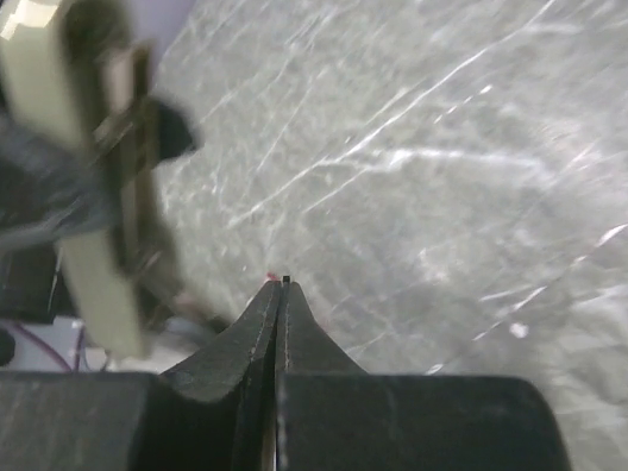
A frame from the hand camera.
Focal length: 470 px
1. What's the camera's distance to pixel (239, 11)? Use inches. No need to be exact. Tell me briefly.
Around 18 inches.
2. Measure pixel (613, 8) to pixel (299, 83), straight line. Use inches. No need to be exact. Tell me briefly.
Looks like 8 inches.
3. What's farther from the viewpoint: pixel (4, 265) or pixel (613, 8)? Answer in a sentence.
That's pixel (4, 265).
4. I'd like the distance from the camera to pixel (533, 320). Use inches. No need to be exact. Tell me briefly.
Approximately 8 inches.
